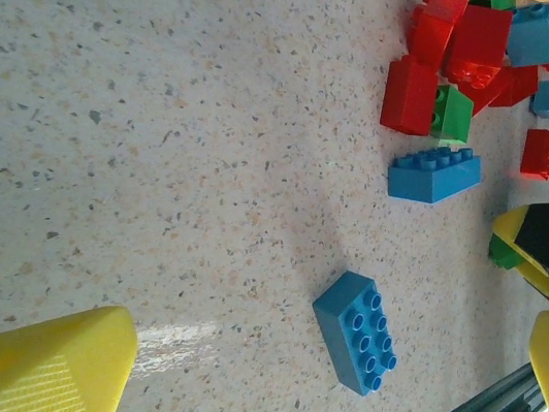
(1) If the screen darkens row by row starting at the top, which of the blue brick @ (427,177) or the blue lego @ (348,311) goes dark first?
Options: the blue brick | the blue lego
Solution: the blue brick
(2) Nudging the blue brick @ (427,177) sideways with fingers on its right side in the camera's view: toward the gripper or away from the gripper?
Options: toward the gripper | away from the gripper
Solution: toward the gripper
